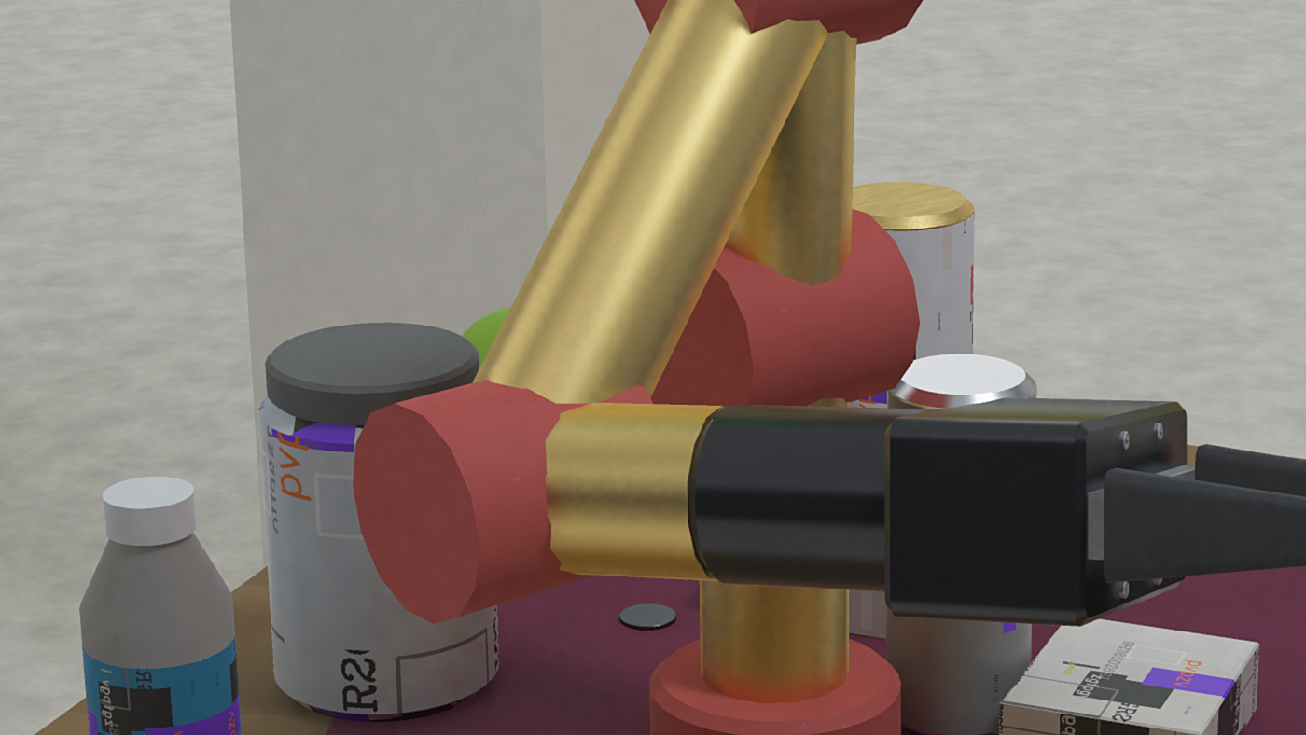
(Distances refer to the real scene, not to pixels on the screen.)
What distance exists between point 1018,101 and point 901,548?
13.524 ft

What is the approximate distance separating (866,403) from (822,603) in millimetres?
309

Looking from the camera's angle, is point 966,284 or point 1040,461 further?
point 966,284

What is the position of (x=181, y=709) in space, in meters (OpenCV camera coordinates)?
(-0.156, 0.113, 1.074)

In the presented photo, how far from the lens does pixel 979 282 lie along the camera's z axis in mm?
4078

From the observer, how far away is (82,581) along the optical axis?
318.9 cm

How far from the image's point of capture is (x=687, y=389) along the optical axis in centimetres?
109.8

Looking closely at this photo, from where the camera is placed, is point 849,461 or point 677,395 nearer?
point 849,461

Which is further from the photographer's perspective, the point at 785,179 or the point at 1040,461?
the point at 785,179

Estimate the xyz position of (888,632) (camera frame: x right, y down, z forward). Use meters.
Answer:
(0.086, 0.097, 1.184)

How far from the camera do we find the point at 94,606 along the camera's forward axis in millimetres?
1072

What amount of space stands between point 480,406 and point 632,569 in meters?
0.067

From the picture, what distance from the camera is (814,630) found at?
112.6 centimetres

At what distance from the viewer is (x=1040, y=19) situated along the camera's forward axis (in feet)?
18.035

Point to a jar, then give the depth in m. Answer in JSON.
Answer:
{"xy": [322, 546], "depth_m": 1.180}

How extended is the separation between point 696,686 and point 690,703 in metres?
0.014

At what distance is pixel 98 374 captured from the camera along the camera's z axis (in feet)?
12.444

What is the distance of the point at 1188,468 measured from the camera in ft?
3.106
